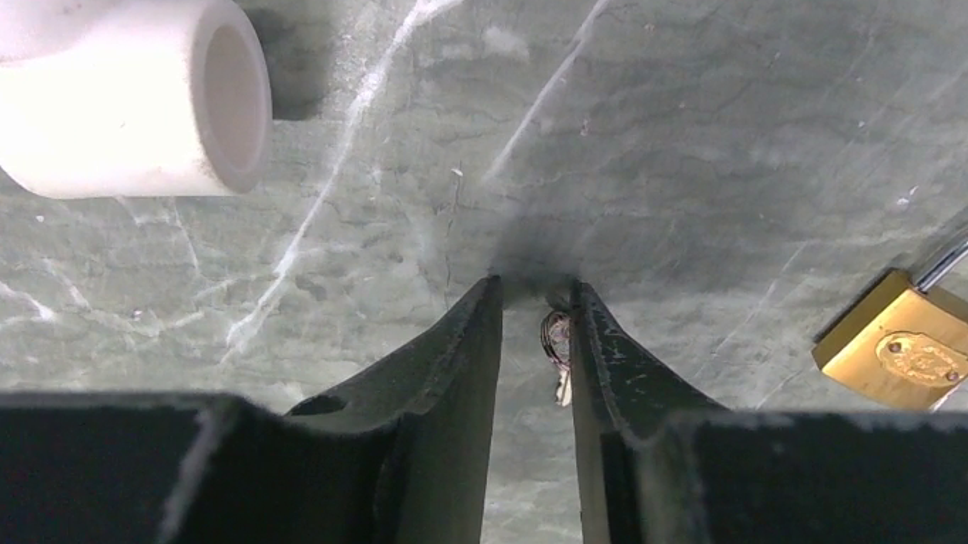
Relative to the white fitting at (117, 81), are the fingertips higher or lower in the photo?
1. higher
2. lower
2.
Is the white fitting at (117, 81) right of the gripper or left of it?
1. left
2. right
1.
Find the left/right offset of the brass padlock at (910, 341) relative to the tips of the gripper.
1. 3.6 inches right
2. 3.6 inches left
1.
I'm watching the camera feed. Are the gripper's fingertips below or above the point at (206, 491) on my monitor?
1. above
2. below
1.
